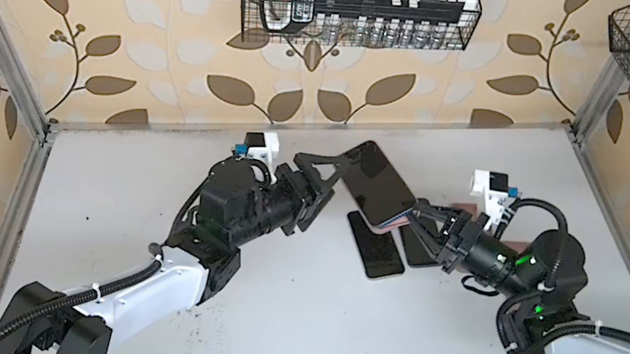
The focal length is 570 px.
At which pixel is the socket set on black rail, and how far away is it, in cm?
(376, 5), 83.8 cm
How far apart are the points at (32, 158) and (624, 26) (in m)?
1.144
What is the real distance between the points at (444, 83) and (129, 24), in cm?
63.8
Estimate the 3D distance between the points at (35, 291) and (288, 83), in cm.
77.4
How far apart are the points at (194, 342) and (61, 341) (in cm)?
43.8
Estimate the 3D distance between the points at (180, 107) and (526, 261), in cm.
80.8
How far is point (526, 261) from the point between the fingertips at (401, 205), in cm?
18.4
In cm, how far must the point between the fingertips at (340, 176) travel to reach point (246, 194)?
19.4
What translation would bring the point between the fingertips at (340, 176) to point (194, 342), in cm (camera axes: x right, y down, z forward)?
-22.5, 26.9, 11.2
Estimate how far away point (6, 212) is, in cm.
114.9
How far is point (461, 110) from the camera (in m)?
1.225
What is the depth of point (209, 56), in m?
1.123
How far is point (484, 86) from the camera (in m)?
1.178
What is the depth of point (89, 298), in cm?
51.6
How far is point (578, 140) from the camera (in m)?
1.246
